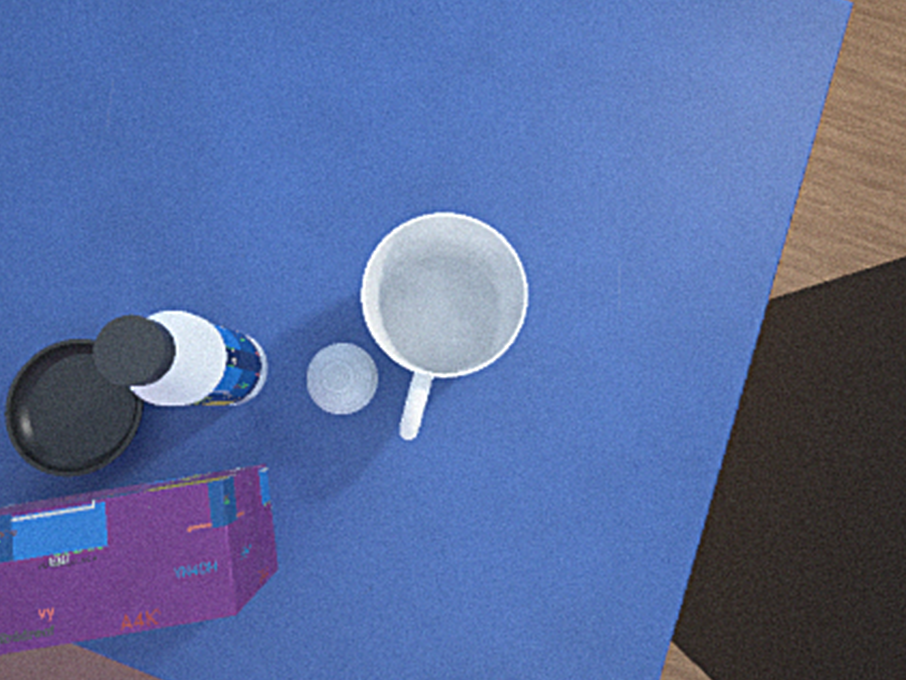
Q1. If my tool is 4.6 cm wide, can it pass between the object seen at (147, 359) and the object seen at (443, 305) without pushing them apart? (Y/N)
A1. Y

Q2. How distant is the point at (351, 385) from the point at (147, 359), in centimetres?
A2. Around 12.8 cm

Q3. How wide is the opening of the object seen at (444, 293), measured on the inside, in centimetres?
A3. Around 8.5 cm

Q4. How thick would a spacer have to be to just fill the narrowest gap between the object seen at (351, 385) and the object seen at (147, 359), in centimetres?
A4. Around 3.0 cm

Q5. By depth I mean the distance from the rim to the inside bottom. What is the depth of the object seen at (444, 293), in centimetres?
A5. Around 7.7 cm

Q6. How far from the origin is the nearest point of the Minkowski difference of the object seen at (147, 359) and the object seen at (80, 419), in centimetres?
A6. Around 2.9 cm

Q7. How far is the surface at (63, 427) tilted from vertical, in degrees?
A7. Around 90 degrees

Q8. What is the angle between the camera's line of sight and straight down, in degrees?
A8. Around 6 degrees

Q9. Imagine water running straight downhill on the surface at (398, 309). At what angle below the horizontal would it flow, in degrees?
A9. Around 1 degree

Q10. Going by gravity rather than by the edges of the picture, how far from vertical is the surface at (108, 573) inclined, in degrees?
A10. Around 90 degrees

